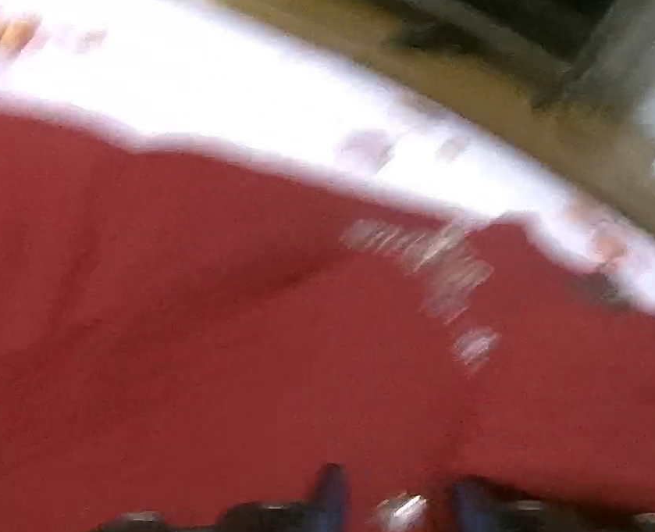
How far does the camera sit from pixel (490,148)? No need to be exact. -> Depth: 38 centimeters.
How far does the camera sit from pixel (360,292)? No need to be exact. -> Depth: 22 centimeters.
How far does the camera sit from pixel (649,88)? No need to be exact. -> Depth: 90 centimeters.
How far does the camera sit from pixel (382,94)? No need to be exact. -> Depth: 37 centimeters.
